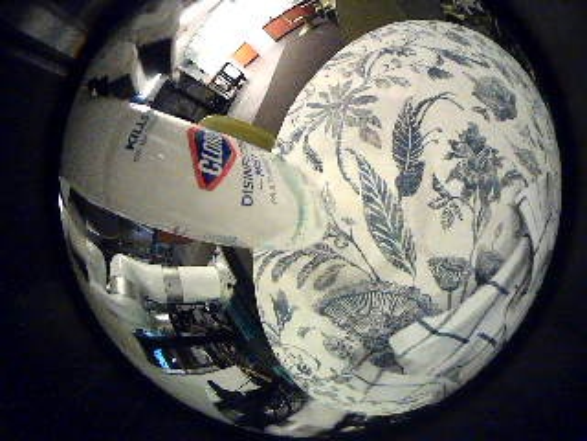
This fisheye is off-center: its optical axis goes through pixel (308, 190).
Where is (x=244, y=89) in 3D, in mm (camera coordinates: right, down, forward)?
(-1689, -2440, 2817)

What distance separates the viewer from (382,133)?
129 millimetres

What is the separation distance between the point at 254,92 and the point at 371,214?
3196 millimetres

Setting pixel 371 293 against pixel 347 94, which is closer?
pixel 371 293

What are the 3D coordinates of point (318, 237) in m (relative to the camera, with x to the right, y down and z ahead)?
(0.007, 0.052, 0.133)

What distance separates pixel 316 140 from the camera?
0.171 metres

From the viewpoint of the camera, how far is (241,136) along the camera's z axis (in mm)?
577

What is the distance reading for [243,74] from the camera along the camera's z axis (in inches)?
113.30

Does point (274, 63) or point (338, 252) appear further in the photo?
point (274, 63)

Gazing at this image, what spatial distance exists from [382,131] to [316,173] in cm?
8.6

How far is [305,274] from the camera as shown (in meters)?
0.131

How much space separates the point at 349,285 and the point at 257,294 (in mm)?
135

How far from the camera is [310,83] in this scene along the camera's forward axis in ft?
0.687

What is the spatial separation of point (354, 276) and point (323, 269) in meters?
0.032

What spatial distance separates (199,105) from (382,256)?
3888mm

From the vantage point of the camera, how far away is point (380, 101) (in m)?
0.136

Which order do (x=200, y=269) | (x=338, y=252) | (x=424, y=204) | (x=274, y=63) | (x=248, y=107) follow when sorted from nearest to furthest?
(x=424, y=204) < (x=338, y=252) < (x=200, y=269) < (x=248, y=107) < (x=274, y=63)

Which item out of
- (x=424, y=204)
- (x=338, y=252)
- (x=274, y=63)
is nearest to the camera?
(x=424, y=204)

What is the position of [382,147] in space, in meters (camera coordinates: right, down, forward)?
(0.071, -0.038, 0.126)

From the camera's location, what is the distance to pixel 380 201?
115mm

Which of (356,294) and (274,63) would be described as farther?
(274,63)

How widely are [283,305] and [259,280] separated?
0.049 meters

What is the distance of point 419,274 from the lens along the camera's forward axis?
0.080 meters
